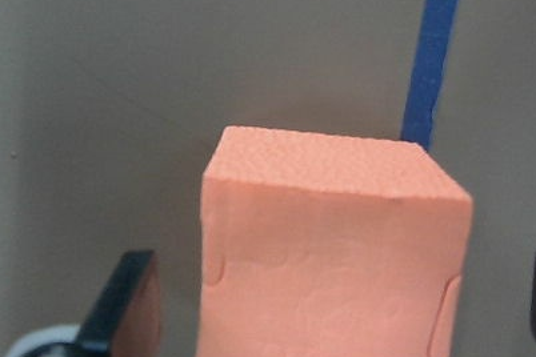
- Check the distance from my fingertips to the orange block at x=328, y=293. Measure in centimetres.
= 3
